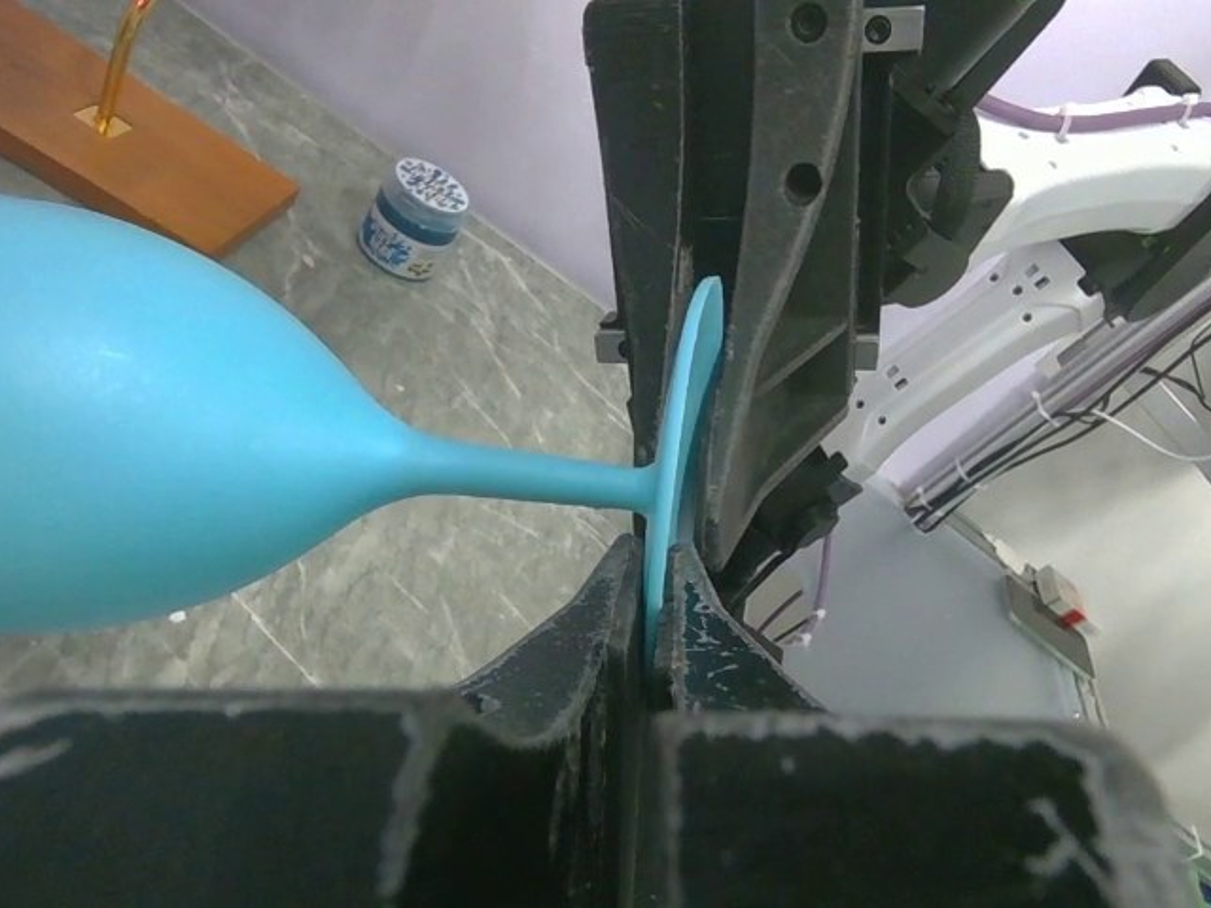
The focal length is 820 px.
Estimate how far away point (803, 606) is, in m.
0.692
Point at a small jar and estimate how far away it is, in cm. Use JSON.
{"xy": [419, 209], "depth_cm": 60.1}
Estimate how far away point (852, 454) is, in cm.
55.3
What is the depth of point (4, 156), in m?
0.484
